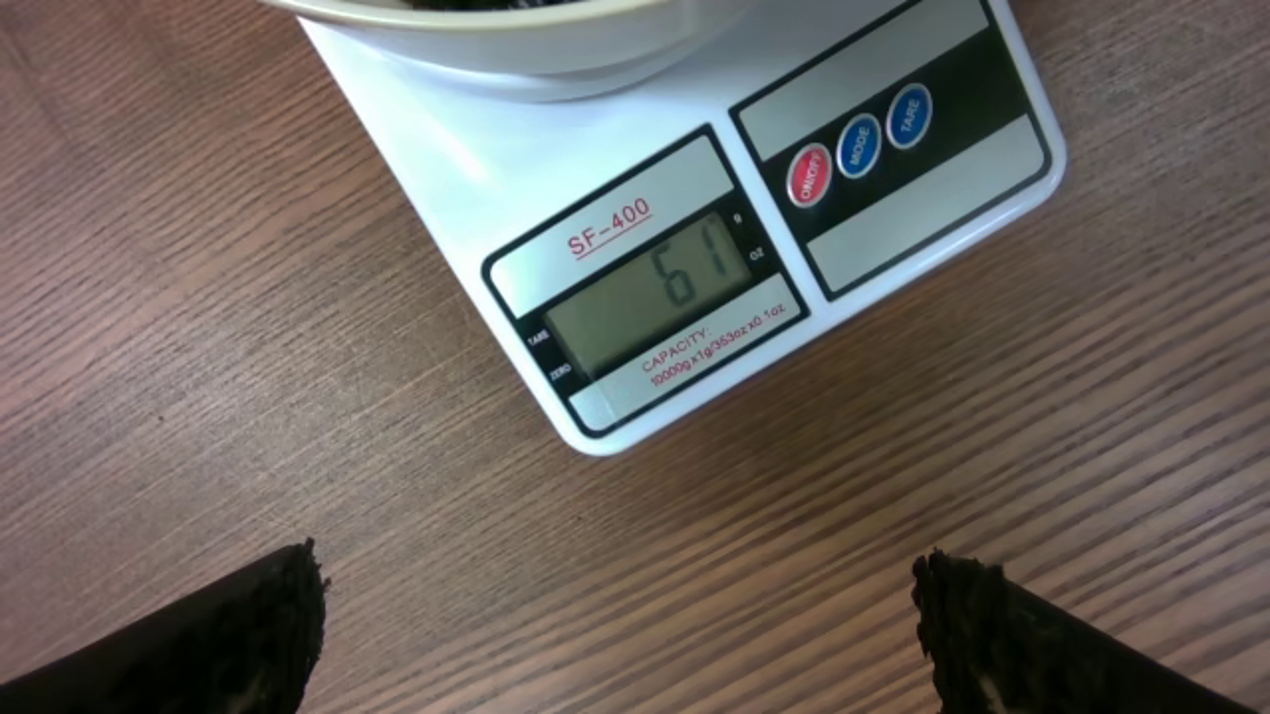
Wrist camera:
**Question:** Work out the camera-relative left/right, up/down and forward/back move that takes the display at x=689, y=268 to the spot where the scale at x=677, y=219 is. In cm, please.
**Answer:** Left by 0.3 cm, up by 1.2 cm, back by 0.2 cm.

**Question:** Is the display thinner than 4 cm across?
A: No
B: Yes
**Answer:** B

